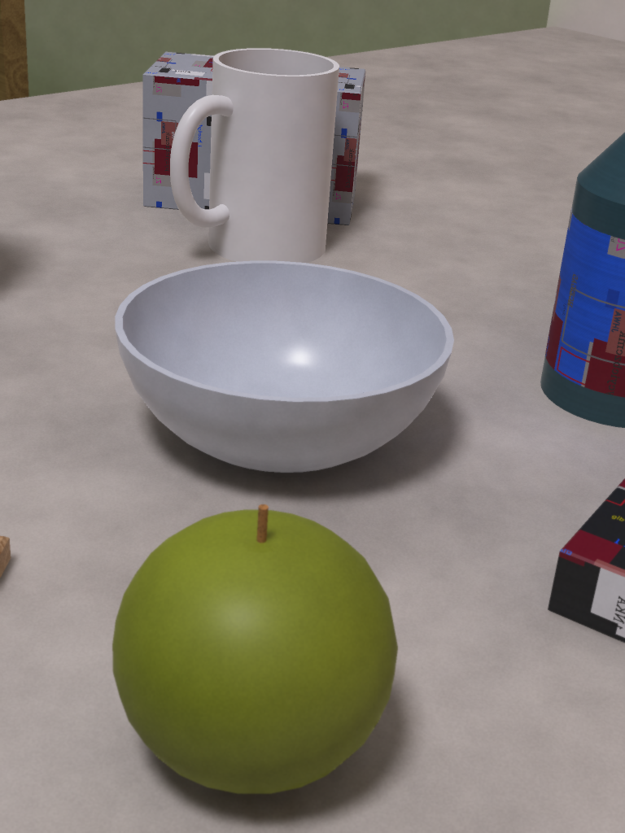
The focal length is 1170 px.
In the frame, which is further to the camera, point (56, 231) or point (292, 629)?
point (56, 231)

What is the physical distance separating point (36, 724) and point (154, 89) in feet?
1.51

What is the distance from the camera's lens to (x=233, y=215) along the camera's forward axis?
0.65m

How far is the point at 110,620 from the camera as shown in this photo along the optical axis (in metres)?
0.38

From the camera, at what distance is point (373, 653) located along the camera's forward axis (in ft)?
0.96

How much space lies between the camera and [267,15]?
314.8 cm

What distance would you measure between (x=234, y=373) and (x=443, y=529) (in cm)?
13.1

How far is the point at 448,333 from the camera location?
1.535 feet

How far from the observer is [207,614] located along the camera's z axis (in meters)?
0.28

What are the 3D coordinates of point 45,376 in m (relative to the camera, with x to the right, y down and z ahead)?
(-0.119, -0.018, 0.523)

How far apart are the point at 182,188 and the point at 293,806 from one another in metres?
0.39

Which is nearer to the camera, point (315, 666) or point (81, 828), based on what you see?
point (315, 666)

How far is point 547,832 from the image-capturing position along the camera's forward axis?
1.023ft

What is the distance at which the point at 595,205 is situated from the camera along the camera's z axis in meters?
0.49

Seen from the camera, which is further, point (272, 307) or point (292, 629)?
point (272, 307)

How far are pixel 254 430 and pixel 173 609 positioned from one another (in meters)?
0.14

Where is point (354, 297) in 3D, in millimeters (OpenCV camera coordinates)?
(19, -53, 520)
